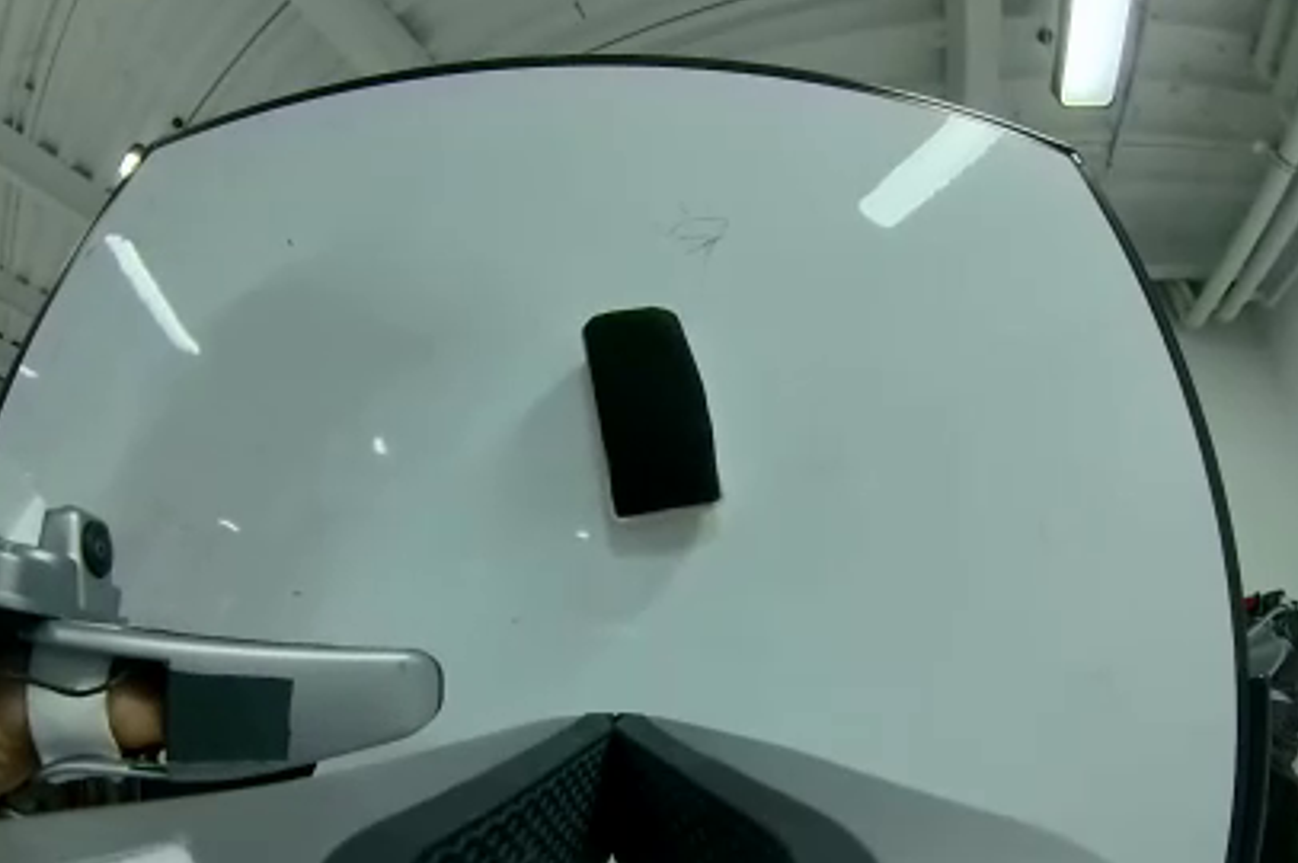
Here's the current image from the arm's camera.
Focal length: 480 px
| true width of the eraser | 5.4 cm |
